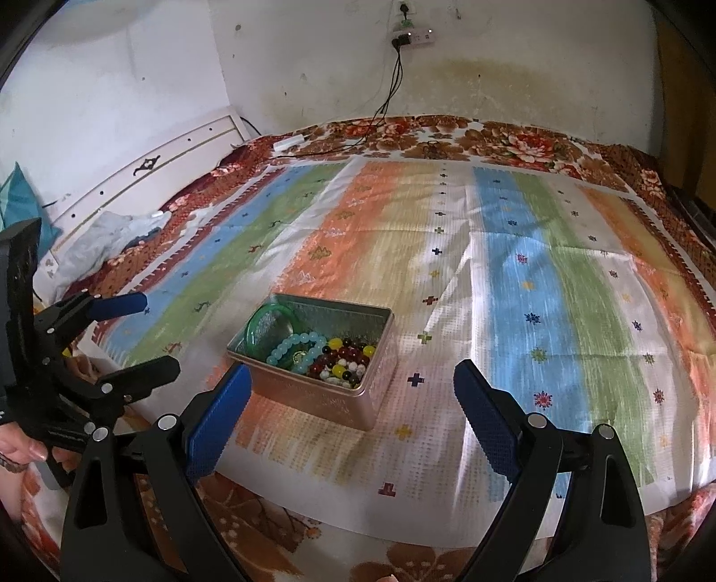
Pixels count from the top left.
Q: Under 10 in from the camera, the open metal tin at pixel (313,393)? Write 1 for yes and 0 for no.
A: 1
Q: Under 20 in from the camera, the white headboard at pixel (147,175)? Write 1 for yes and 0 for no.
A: 0
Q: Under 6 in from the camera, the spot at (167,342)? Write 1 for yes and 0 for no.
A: 0
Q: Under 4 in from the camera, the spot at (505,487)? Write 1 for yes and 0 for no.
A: 0
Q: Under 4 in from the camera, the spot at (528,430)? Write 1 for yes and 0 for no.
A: 1
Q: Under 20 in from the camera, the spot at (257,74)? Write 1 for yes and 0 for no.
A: 0
